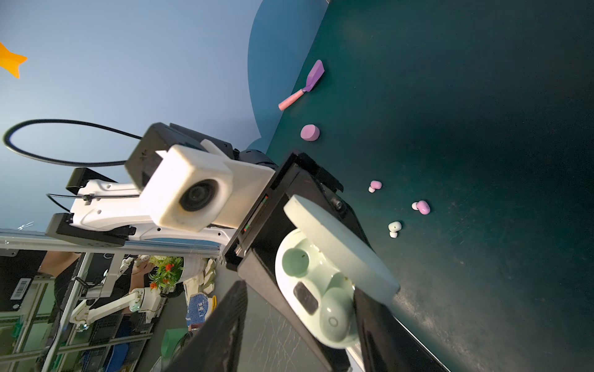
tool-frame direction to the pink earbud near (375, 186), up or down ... down
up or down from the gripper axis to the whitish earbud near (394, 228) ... down
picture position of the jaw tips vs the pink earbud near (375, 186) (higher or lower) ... lower
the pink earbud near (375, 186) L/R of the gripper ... right
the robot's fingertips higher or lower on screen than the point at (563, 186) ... lower
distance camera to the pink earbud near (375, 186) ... 40.9 centimetres
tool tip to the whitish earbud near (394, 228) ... 31.8 centimetres
